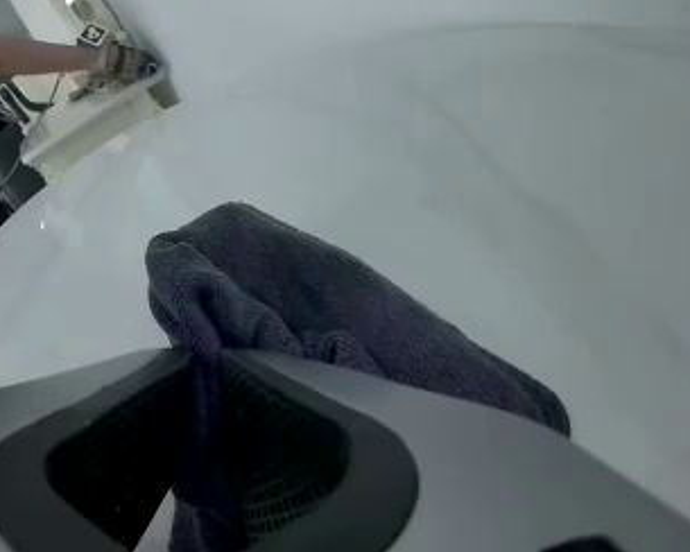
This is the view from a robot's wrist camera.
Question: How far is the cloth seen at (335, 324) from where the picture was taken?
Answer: About 130 mm.

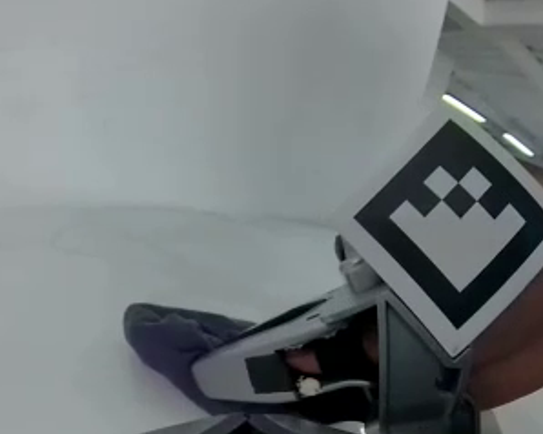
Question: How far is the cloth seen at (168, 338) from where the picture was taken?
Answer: About 153 mm.

